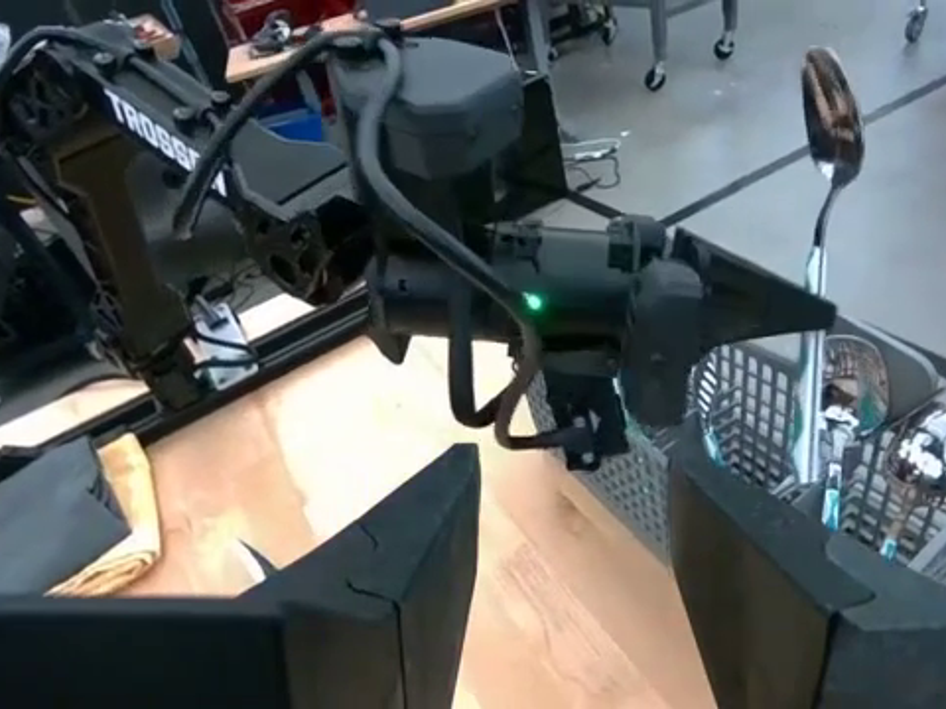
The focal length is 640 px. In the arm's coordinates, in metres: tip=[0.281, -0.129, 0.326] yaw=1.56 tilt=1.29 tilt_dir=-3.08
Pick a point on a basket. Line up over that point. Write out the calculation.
Basket: pixel (740, 402)
Going straight down, the gripper lands: below the picture
Offset right in the picture ≈ 0.087 m
Offset up in the picture ≈ 0.246 m
Picture right, in the arm's axes = (cos(yaw), sin(yaw)) = (cos(1.56), sin(1.56)) = (0.011, 1.000)
Picture up, in the arm's axes = (-sin(yaw), cos(yaw)) = (-1.000, 0.011)
Move = offset right × picture right + offset up × picture up = 0.087 × (0.011, 1.000) + 0.246 × (-1.000, 0.011) = (-0.245, 0.090) m
Goal = tip + move = (0.281, -0.129) + (-0.245, 0.090) = (0.036, -0.039) m
Length of the move = √((-0.245)² + 0.090²) = 0.261 m
Lined up before moving (within 0.02 m)? 0.261 ≥ 0.02, so no
